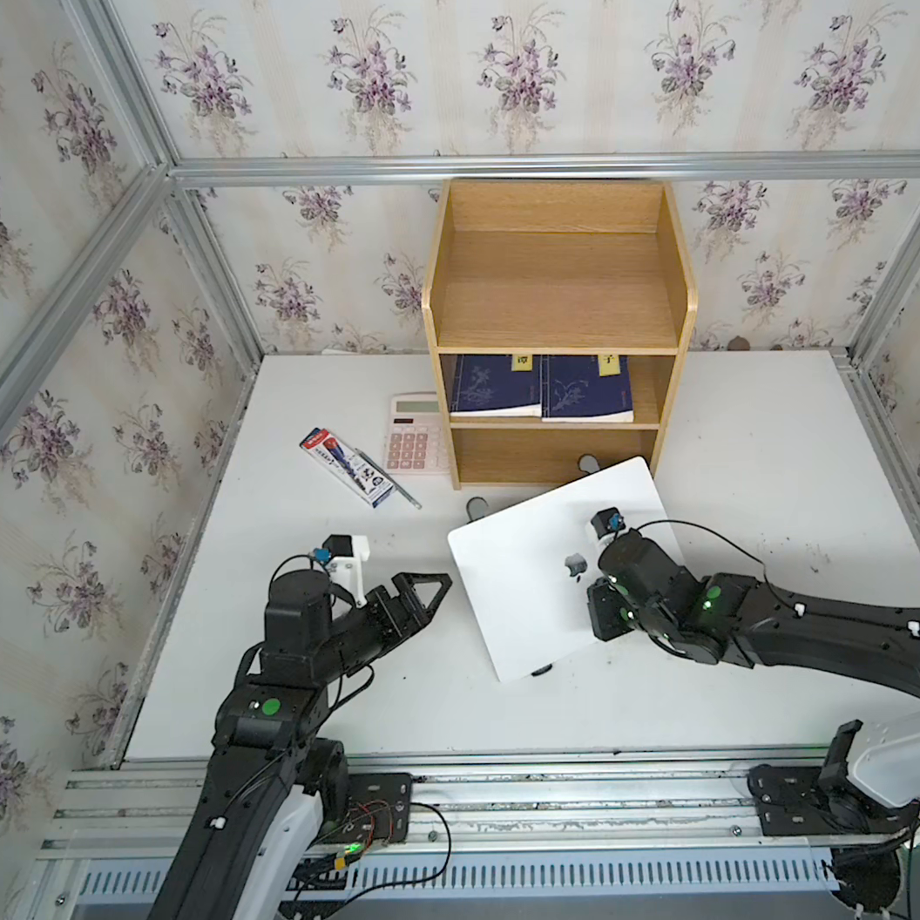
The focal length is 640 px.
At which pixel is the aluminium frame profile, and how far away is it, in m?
(168, 175), 0.941 m
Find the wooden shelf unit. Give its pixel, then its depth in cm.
(560, 313), 83.5 cm
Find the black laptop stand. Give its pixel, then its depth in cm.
(476, 508), 87.0 cm
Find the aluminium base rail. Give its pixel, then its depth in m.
(486, 831), 0.733 m
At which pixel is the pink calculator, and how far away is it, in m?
(416, 444), 1.067 m
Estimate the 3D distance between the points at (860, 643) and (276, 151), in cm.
99.1
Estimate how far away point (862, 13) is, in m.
0.840
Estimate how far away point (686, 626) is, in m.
0.625
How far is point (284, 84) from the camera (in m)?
0.896
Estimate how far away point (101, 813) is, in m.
0.753
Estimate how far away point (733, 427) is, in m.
1.117
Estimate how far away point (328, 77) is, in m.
0.886
